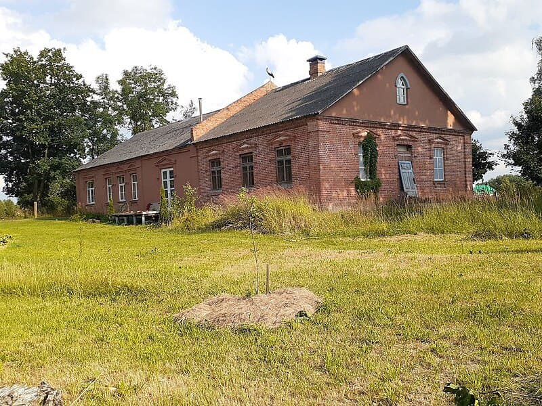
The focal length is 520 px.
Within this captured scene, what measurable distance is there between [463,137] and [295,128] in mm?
9236

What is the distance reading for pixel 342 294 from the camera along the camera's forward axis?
6.16 m

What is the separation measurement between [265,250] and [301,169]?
8.83 m

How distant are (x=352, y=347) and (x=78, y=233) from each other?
55.4 feet

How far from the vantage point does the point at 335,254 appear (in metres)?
10.1

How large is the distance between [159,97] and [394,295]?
45990 millimetres

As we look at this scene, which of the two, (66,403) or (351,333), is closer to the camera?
(66,403)

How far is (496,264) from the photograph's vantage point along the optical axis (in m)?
7.78

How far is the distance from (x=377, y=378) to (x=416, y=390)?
30 cm

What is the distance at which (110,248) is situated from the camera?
42.2 ft

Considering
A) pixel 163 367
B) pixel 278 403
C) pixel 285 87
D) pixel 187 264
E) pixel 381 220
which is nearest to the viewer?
pixel 278 403

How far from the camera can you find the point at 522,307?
16.9ft

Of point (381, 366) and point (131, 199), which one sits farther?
point (131, 199)

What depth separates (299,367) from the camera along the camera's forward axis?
3949 millimetres

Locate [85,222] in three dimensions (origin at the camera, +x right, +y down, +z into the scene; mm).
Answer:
(-9756, 1048, 27188)

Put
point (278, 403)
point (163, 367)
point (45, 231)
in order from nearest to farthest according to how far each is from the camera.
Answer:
point (278, 403) → point (163, 367) → point (45, 231)

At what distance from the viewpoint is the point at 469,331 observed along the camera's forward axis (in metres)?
4.55

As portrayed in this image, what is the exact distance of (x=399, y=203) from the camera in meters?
18.9

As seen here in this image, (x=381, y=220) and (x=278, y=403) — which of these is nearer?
(x=278, y=403)

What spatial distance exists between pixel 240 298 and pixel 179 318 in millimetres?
751

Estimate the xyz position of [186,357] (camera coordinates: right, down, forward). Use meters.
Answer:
(-0.70, 1.28, 4.27)

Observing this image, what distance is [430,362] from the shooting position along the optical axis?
390cm

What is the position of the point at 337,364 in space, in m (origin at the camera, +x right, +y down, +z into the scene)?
(0.50, 1.23, 3.94)
